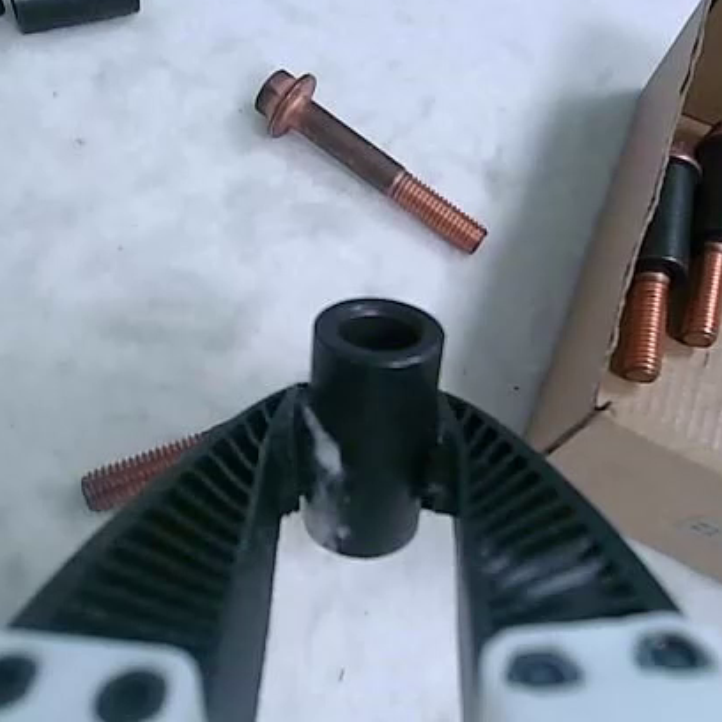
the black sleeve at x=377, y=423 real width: 0.8 inches
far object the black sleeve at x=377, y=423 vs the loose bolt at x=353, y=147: the loose bolt
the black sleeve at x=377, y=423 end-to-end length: 1.7 inches
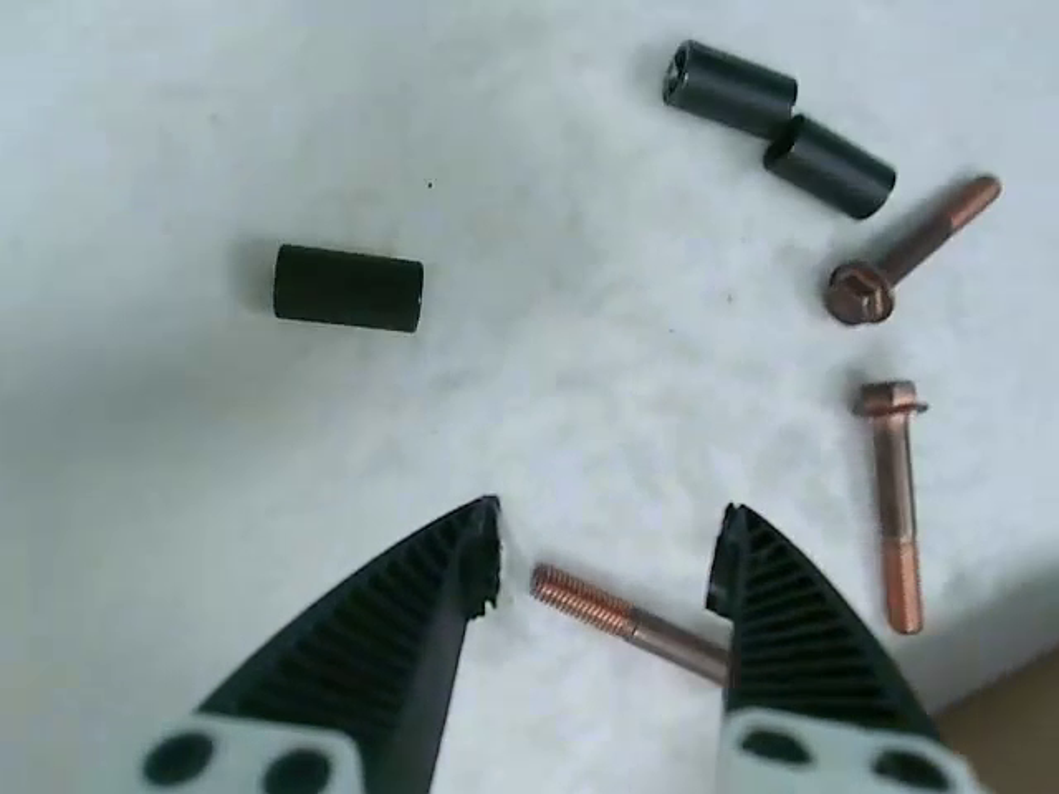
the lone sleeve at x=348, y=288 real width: 0.7 inches
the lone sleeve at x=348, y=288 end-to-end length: 1.3 inches
